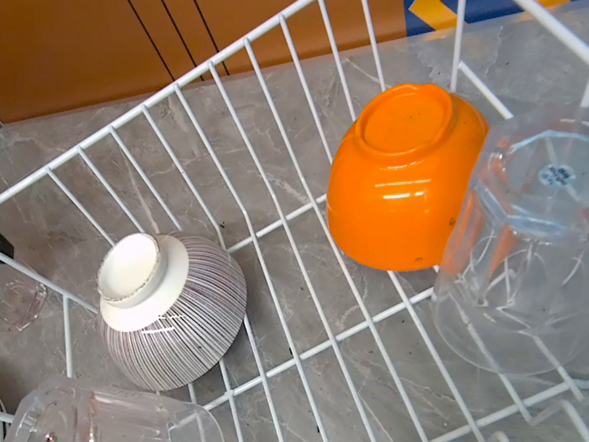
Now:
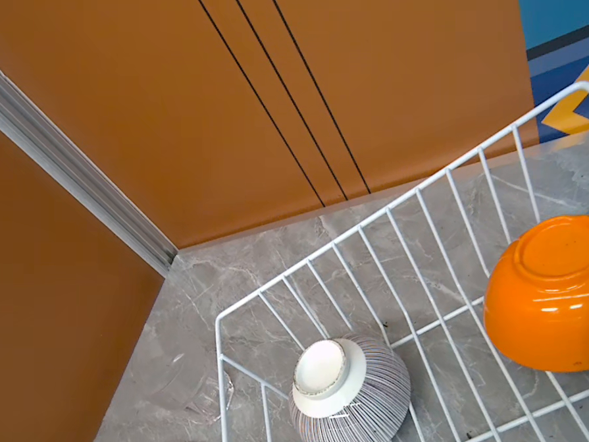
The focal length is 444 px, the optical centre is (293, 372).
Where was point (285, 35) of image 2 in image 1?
out of view
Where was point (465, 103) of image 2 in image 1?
out of view
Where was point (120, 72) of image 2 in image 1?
out of view
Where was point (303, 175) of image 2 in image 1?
[146, 38]
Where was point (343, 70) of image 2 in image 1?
out of view
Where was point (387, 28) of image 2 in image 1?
out of view
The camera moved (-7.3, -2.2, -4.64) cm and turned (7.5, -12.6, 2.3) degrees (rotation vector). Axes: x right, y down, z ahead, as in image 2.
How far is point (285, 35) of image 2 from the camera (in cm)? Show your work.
Same point in image 1: out of view, so can't triangulate
Depth by eye: about 46.1 cm
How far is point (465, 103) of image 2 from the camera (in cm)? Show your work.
Same point in image 1: out of view, so can't triangulate
Depth by eye: about 47.0 cm
